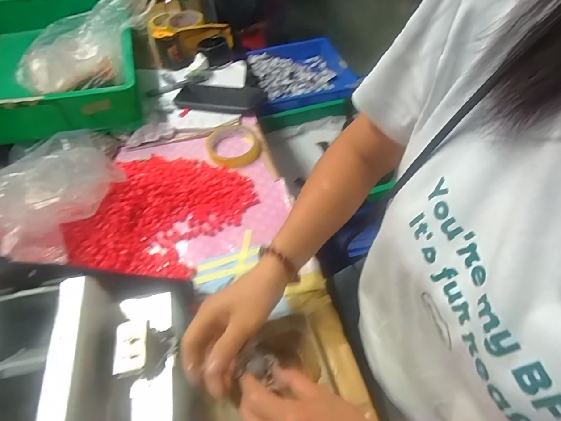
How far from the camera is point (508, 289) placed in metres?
0.186

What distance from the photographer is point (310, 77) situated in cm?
137.8

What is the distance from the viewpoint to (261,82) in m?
1.256

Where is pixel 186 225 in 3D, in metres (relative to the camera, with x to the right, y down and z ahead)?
(-0.141, 0.023, 0.486)

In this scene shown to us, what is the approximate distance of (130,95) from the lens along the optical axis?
0.549 metres

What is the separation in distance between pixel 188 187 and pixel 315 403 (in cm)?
35.1

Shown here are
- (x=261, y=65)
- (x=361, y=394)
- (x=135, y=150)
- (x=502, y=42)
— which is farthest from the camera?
(x=261, y=65)

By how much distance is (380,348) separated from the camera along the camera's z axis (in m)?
0.383

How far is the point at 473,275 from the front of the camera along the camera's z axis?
0.696 feet

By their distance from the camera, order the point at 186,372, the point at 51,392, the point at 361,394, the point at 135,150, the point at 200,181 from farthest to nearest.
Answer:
the point at 135,150 > the point at 200,181 > the point at 361,394 > the point at 186,372 > the point at 51,392

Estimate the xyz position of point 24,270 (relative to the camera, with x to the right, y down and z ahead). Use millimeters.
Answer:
(-250, 58, 309)

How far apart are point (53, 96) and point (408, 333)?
2.001 ft

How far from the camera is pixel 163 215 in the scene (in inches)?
19.33

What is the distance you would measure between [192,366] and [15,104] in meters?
0.520

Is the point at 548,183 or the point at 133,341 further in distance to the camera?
the point at 133,341

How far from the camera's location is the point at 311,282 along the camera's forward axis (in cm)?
42.6

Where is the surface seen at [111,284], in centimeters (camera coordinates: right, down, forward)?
(-18.5, 8.0, 34.9)

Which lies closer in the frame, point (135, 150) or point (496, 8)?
point (496, 8)

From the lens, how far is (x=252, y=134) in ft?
1.966

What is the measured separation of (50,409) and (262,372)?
17.1 cm

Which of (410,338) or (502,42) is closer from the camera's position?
(502,42)

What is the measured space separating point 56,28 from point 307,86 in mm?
853
